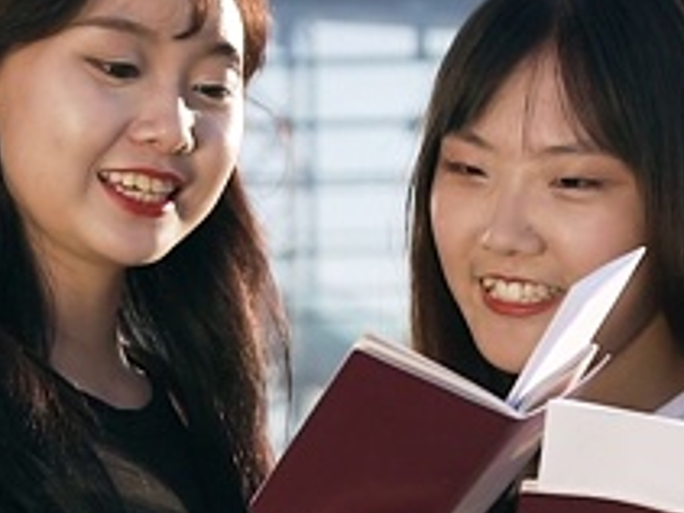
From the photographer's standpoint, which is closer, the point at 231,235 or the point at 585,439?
the point at 585,439

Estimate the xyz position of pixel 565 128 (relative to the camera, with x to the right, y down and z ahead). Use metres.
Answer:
(0.22, -0.12, 2.59)

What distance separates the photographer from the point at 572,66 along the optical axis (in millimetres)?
2607

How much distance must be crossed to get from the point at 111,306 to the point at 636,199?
667 mm

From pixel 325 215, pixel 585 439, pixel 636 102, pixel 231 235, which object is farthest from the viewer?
pixel 325 215

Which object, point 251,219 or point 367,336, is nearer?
point 367,336

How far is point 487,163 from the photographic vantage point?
2.66 meters

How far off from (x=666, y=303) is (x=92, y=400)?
0.62 meters

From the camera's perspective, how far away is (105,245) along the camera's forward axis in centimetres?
274

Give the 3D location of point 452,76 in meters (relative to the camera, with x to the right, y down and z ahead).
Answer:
(0.11, -0.18, 2.72)

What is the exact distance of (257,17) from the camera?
2.90 metres

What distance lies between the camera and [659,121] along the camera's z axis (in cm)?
255

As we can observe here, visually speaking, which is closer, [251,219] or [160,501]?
[160,501]

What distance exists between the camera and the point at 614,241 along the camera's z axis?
8.40 ft

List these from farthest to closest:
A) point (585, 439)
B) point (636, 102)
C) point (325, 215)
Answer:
1. point (325, 215)
2. point (636, 102)
3. point (585, 439)

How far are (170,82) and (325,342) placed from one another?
97.1ft

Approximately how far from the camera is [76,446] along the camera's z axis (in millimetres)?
2621

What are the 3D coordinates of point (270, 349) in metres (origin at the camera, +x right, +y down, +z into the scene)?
(-0.09, 0.11, 3.23)

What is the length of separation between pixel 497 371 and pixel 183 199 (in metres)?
0.40

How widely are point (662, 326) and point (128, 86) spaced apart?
60 cm

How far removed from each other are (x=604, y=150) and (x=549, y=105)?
0.08m

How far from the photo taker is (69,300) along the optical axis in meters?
2.88

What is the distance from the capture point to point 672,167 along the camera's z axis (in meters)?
2.54
